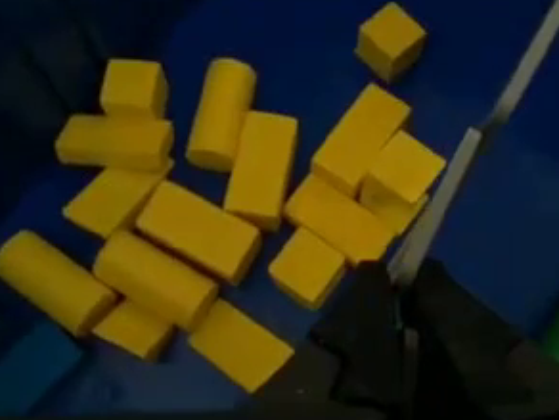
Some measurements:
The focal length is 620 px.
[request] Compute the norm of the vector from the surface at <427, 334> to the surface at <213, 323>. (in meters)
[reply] 0.260
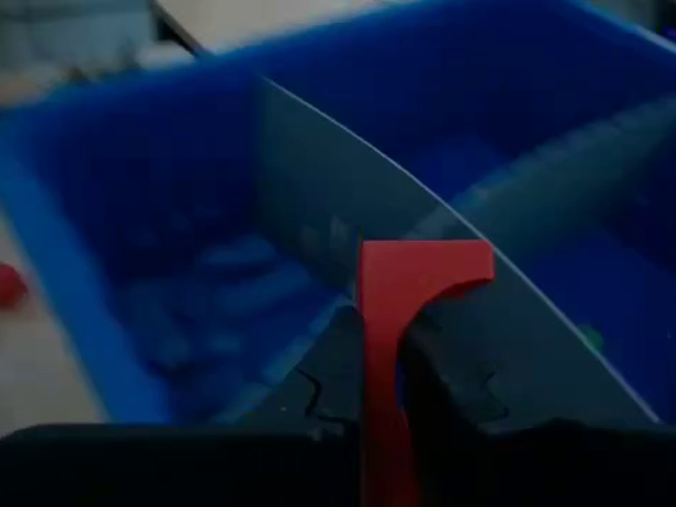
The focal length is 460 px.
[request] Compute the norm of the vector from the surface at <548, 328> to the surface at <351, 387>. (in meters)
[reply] 0.240
